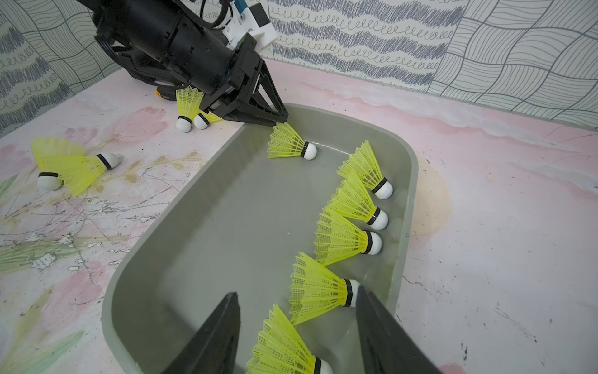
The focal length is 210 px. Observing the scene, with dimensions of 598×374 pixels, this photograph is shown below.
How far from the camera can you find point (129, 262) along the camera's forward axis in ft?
0.699

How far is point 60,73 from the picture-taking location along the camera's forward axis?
0.512m

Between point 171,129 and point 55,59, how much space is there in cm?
37.2

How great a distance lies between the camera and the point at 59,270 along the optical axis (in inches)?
10.80

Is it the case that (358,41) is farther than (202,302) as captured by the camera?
Yes

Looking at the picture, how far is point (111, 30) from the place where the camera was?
190 millimetres

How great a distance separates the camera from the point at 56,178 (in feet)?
1.117

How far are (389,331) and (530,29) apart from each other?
546 millimetres

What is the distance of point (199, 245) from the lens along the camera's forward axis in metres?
0.282

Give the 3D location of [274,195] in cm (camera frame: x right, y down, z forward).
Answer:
(-3.3, 1.8, 32.2)

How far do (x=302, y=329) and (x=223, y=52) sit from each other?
299 mm

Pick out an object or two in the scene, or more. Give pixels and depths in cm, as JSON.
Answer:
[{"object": "orange-and-black screwdriver handle", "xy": [162, 94], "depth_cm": 46.8}, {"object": "box", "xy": [249, 212], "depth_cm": 30.8}]

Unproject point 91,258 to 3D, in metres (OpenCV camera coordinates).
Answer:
(-0.276, 0.095, 0.282)

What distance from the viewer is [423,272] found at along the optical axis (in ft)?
0.840

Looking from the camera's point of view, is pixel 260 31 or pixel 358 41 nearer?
pixel 260 31

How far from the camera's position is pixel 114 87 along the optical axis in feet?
1.728

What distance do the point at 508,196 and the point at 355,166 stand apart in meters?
0.237

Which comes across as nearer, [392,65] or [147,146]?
[147,146]
